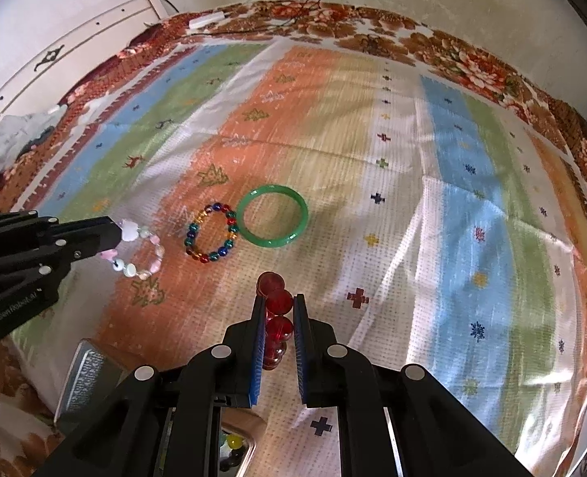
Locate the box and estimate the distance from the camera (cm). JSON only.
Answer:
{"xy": [88, 381], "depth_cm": 12.2}

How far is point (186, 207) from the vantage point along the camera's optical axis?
0.259 m

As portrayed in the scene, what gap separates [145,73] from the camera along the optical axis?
0.477 m

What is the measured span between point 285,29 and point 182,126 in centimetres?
54.4

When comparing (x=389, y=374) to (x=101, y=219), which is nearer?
(x=389, y=374)

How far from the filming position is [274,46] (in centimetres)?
49.9

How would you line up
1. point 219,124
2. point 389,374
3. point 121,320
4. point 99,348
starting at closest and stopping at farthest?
1. point 389,374
2. point 99,348
3. point 121,320
4. point 219,124

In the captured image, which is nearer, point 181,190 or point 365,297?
point 365,297

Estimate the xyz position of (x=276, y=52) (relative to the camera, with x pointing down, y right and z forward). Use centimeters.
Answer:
(-44.0, -3.6, 47.4)

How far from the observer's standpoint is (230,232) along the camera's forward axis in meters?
0.243

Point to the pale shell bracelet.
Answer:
(139, 255)

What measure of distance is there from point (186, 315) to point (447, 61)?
0.870m

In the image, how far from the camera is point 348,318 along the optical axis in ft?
0.661

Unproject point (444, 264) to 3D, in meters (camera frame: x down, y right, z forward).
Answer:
(0.026, 0.157, 0.226)

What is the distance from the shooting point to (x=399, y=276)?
0.723ft

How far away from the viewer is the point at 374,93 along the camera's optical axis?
1.253ft

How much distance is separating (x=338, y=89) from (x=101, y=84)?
68.8 centimetres

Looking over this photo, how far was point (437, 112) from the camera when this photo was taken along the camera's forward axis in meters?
0.367

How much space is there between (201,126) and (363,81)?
31.5cm
